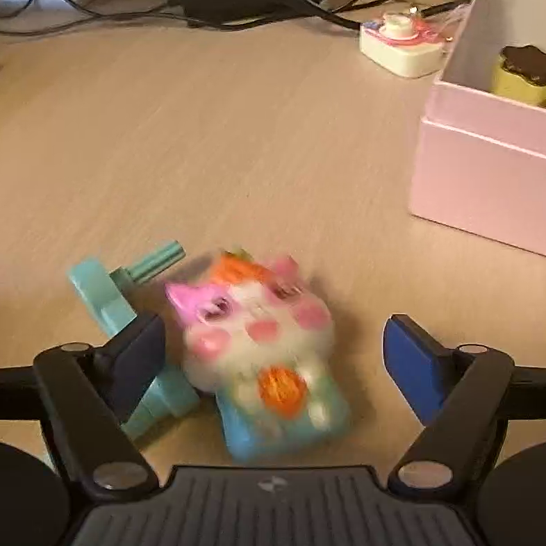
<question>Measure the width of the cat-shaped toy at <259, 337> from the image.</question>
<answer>Approximately 4.7 cm.</answer>
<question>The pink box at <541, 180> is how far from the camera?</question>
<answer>Looks like 18.3 cm.</answer>
